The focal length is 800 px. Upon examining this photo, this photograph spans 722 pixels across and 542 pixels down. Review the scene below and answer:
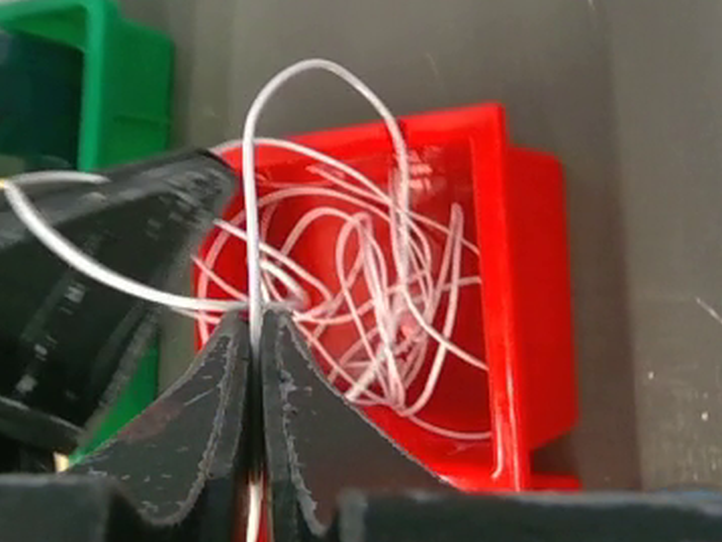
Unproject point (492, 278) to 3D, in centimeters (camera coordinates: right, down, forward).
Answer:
(3.9, 0.2, 24.3)

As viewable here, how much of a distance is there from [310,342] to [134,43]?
0.580 ft

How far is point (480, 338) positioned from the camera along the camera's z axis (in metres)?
0.326

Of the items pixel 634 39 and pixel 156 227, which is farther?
pixel 634 39

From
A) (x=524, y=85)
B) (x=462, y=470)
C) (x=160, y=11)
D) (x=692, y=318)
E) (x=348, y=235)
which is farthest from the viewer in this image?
(x=160, y=11)

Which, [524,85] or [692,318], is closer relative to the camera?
[692,318]

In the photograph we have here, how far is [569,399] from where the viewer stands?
11.99 inches

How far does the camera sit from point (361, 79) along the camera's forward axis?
0.357m

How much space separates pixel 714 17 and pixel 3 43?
1.006 ft

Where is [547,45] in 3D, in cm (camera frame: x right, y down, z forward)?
(7.2, -8.8, 31.1)

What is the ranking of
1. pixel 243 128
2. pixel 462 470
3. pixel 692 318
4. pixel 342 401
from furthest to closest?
pixel 243 128, pixel 692 318, pixel 462 470, pixel 342 401

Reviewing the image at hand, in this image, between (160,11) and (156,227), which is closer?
(156,227)

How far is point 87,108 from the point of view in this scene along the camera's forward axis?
0.367 m

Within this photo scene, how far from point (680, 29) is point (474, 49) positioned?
0.078m

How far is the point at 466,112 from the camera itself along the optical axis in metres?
0.245

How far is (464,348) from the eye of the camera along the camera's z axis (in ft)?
1.080

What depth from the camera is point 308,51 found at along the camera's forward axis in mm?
373

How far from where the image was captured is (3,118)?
361 millimetres

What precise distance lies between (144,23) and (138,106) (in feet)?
0.227

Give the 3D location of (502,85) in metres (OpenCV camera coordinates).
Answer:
(0.056, -0.075, 0.322)

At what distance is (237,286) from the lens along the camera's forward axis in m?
0.368

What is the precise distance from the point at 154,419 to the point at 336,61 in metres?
0.295

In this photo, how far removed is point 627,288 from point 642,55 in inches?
3.32
